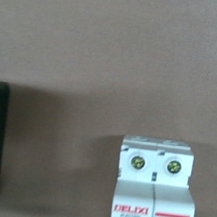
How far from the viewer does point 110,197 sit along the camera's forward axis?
0.208 m

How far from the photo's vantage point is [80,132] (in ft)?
0.676

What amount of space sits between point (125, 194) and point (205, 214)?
8.4cm

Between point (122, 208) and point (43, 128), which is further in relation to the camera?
point (43, 128)

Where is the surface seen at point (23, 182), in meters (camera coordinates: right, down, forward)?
(-0.052, 0.046, 0.213)

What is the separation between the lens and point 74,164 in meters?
0.208

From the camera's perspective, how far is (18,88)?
0.207 meters

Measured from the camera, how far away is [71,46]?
7.92 inches

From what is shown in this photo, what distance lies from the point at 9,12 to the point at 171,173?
12.9cm

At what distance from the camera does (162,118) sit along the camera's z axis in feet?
0.653

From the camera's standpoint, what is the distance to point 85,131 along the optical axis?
0.206 meters

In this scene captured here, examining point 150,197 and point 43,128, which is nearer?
point 150,197

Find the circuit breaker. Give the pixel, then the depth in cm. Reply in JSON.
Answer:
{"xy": [152, 216], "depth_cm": 13.9}

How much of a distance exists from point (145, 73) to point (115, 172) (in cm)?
6.3

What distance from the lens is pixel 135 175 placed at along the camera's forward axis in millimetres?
161

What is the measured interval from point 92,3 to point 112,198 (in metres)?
0.116

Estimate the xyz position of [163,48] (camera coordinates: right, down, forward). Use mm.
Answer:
(32, -34, 195)
